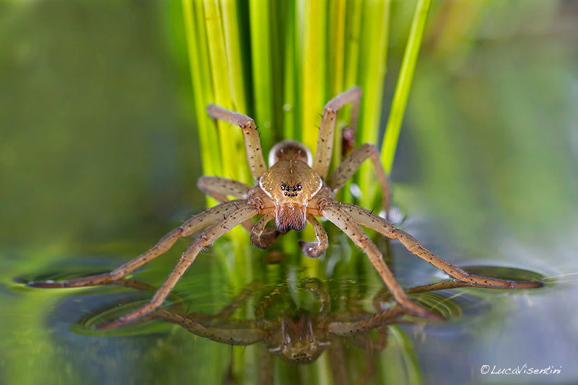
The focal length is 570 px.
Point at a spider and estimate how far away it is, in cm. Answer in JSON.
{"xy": [289, 211], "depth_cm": 4.3}
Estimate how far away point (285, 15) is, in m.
0.05
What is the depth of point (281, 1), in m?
0.04
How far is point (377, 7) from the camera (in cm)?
4.7
